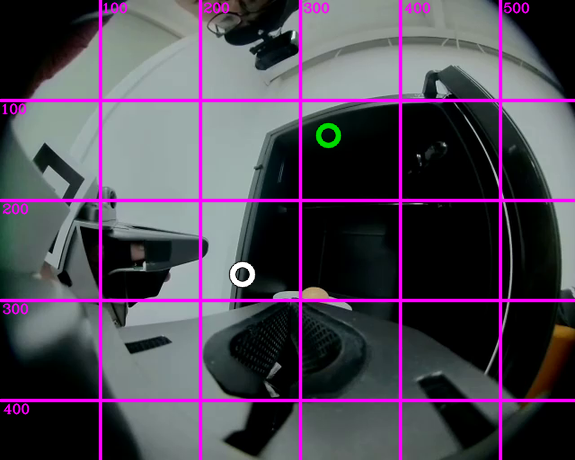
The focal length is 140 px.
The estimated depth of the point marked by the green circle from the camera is 10.9 in.
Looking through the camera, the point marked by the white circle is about 9.7 in away.
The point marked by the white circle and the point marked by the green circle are 14.2 in apart.
